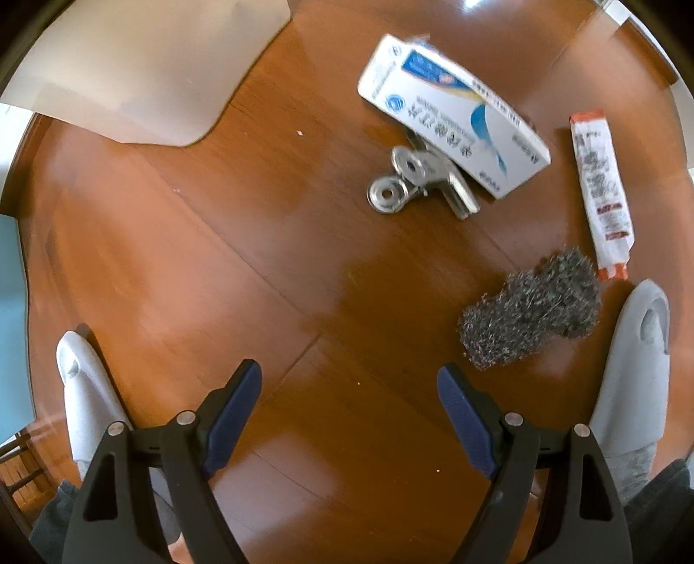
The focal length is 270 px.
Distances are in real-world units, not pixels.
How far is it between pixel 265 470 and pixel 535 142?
36.1 cm

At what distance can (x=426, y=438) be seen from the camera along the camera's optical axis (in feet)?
0.67

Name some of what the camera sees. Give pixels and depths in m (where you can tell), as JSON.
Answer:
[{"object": "metal bulldog clip", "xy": [417, 182]}, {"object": "wooden floor", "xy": [217, 260], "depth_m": 0.216}]

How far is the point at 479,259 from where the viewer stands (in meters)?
0.19

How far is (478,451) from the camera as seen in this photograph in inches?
2.60

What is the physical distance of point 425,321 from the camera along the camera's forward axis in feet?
0.65

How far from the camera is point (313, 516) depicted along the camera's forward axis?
0.22 m

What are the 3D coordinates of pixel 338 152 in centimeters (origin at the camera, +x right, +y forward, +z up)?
(-0.5, 19.9, 11.6)

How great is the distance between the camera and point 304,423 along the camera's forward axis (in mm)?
215

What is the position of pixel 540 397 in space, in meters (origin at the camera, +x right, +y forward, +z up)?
(0.184, 0.186, -0.098)

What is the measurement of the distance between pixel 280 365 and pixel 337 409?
2.40 inches

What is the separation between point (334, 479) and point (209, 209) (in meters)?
0.28

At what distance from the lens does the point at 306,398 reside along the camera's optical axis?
8.39 inches

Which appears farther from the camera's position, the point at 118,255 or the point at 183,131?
the point at 118,255

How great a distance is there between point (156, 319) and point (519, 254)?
1.149 feet

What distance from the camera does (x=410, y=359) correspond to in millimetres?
201
